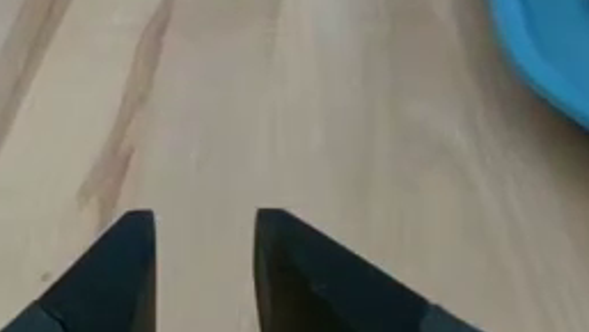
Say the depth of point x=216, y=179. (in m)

Approximately 0.243 metres.

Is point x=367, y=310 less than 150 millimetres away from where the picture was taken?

Yes

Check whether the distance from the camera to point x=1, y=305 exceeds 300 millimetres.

No

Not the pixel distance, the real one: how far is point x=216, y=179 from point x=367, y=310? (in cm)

16.8 centimetres or so.

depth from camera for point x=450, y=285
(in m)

Estimated at 0.223 metres.

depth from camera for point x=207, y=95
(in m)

That's 0.272 metres.

